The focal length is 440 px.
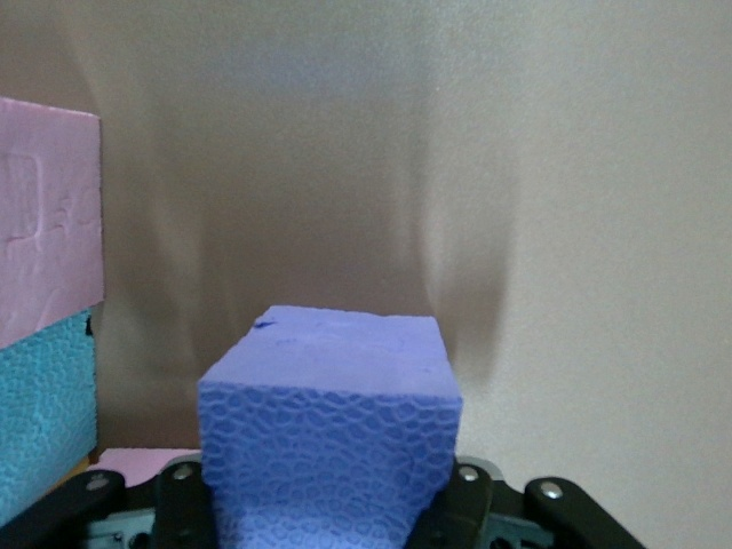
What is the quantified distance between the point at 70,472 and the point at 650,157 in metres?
0.224

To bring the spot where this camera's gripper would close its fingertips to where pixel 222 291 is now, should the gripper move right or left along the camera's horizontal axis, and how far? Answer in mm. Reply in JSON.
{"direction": "left", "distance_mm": 41}

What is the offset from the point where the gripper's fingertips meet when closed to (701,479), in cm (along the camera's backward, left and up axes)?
(-0.4, -13.7, -1.4)

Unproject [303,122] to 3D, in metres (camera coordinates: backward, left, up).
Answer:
(-0.141, 0.021, 0.050)

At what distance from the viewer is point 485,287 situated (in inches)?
6.01

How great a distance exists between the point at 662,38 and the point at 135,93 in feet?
0.540

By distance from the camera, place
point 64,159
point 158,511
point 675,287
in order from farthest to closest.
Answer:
point 675,287 > point 64,159 > point 158,511

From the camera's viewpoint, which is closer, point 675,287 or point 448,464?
point 448,464

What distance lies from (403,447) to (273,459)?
0.097 feet

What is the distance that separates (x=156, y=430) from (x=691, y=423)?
0.201 metres

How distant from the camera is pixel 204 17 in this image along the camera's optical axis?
135mm

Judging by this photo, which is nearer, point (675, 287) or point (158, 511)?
point (158, 511)

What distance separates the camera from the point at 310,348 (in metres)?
0.119

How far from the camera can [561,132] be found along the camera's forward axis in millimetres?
140

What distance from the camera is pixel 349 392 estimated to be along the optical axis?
9.6 cm

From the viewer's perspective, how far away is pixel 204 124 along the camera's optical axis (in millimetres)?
142

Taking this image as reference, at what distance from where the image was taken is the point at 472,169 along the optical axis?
0.471 feet

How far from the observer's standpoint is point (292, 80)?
5.45 inches

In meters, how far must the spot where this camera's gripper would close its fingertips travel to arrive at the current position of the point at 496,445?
0.058

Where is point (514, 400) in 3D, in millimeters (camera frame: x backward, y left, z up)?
(-162, -53, -45)

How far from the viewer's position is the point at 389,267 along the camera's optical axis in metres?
0.151

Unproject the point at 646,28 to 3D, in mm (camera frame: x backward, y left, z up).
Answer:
(-133, -84, 76)

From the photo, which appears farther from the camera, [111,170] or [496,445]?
[496,445]

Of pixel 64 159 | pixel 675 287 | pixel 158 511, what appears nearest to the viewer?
pixel 158 511

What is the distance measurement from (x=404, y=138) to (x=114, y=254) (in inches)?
4.20

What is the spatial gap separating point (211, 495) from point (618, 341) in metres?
0.139

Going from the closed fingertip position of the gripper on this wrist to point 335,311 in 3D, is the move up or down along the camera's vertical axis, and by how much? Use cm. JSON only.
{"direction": "up", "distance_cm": 5.1}
